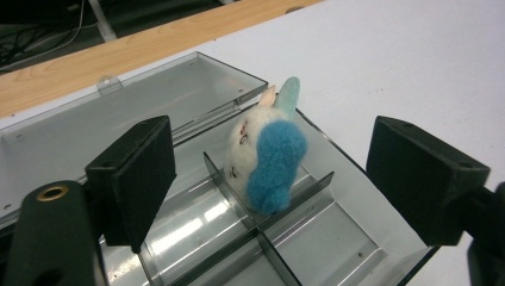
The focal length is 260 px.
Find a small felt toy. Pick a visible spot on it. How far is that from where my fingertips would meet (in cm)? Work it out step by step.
Where the fingertips would meet: pixel (275, 147), depth ≈ 11.2 cm
Small felt toy: pixel (267, 150), depth ≈ 14.1 cm
Forward = object depth - fingertip depth = 14.1 - 11.2 = 2.9 cm
Right of the fingertips ≈ -0.2 cm
Down from the fingertips ≈ 0.2 cm
Total distance = √(forward² + right² + down²) = √(2.9² + (-0.2)² + 0.2²) = 2.9 cm
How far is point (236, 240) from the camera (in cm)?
14.7
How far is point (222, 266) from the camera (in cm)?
15.0
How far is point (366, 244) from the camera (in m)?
0.160
